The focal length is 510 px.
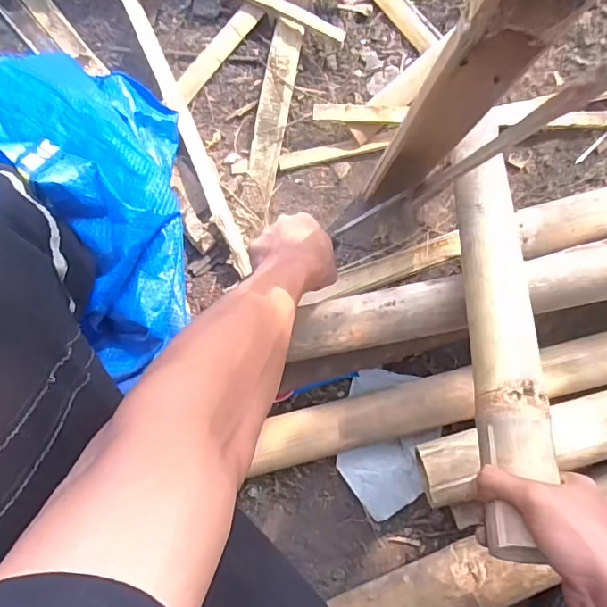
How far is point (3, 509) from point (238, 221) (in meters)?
0.510

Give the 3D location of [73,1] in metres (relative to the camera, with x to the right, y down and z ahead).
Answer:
(-0.316, -0.416, 0.697)

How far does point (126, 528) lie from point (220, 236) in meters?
0.509

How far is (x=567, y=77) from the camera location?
2.401ft

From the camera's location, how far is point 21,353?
211 mm

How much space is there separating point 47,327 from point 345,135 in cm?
55.6

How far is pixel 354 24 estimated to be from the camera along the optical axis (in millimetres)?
707

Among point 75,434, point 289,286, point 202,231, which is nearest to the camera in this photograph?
point 75,434

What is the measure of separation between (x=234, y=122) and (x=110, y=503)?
23.73 inches

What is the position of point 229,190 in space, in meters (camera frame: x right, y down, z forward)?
(-0.099, -0.151, 0.679)

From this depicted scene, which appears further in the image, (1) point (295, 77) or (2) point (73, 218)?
(1) point (295, 77)

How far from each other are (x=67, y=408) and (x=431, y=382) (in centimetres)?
47.3

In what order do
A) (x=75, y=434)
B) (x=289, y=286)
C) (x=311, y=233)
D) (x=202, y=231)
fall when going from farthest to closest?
(x=202, y=231) > (x=311, y=233) > (x=289, y=286) > (x=75, y=434)

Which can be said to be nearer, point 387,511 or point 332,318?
point 332,318

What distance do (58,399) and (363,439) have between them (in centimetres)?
44.0

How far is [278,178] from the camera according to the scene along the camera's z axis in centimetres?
69.3

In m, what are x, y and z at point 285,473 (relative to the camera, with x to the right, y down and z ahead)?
(-0.024, 0.220, 0.654)

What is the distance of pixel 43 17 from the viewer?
0.692 metres

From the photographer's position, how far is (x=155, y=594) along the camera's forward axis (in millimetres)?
171

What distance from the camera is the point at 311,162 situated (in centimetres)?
69.9

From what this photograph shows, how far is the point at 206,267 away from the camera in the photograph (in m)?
0.679

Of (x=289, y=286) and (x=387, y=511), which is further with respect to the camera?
(x=387, y=511)

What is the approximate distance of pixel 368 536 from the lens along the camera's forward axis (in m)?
0.671
